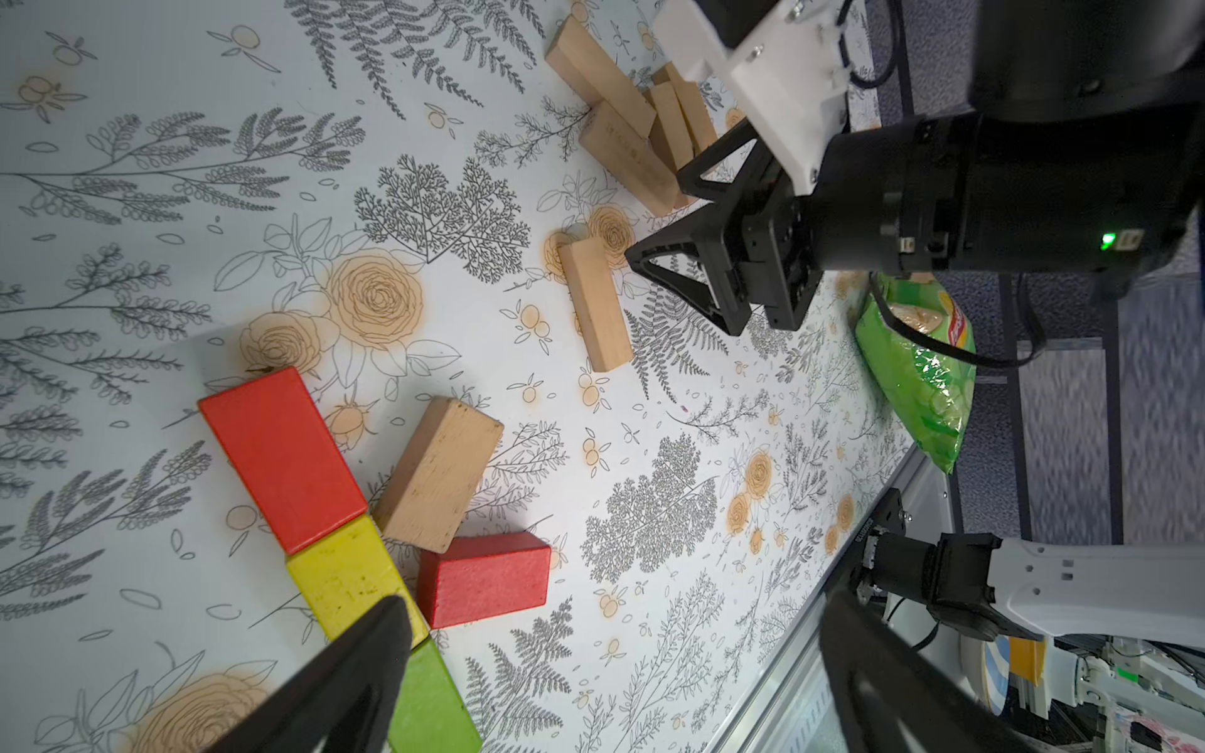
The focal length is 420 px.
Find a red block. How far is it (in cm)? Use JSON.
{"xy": [265, 421], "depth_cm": 14.9}
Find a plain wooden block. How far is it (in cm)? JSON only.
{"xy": [445, 459], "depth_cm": 18.7}
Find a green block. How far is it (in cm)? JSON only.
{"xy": [433, 723], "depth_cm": 18.3}
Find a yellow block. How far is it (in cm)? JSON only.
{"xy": [345, 573], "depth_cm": 16.3}
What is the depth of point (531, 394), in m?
0.24
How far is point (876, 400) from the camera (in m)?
0.53
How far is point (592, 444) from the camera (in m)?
0.27
